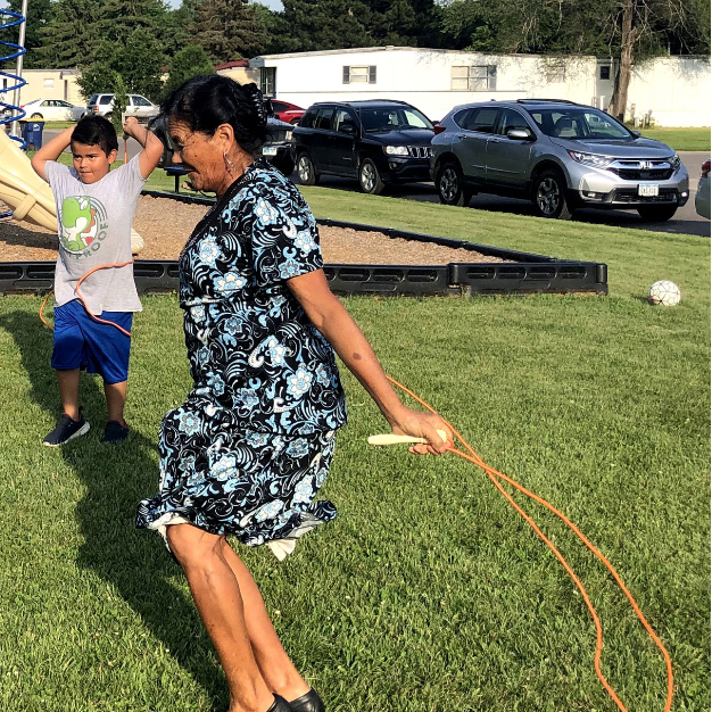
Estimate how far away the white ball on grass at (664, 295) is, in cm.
968.0
